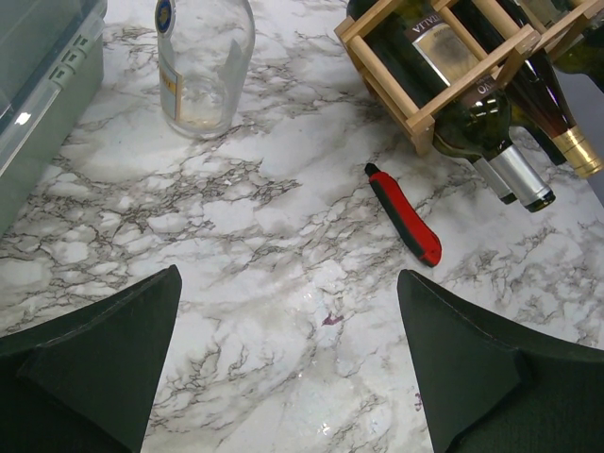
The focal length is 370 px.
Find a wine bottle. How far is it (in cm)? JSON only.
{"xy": [418, 47], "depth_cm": 36.0}
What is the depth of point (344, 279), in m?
0.440
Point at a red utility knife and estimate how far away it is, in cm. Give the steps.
Location: (418, 236)
Opposite edges: (366, 166), (437, 262)
Size in pixels = √((437 - 366)² + (262 - 166)²) = 119 px
True size ≈ 15.8 cm
Distance from the camera = focal length · true size / size in pixels = 370 · 15.8 / 119 = 49.1 cm
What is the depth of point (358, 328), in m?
0.424
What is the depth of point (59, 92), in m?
0.294
